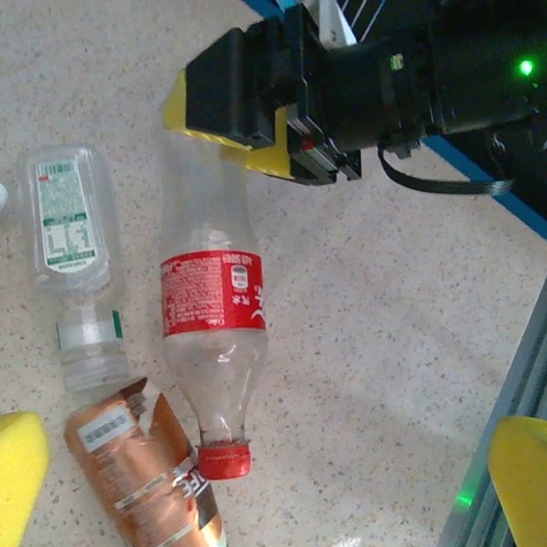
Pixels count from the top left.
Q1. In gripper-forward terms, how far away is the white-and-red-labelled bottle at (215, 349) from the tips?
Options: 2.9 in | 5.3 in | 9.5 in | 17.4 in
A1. 5.3 in

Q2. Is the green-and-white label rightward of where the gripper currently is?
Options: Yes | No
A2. No

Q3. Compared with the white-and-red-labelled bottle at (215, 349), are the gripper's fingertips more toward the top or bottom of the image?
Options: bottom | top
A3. bottom

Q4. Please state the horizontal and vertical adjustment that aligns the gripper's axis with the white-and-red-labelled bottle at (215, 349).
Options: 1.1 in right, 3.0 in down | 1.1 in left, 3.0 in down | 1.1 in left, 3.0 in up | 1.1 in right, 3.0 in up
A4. 1.1 in left, 3.0 in down

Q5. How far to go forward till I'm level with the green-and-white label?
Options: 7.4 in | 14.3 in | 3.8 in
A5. 7.4 in

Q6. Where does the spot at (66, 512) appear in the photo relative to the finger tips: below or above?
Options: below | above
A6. below

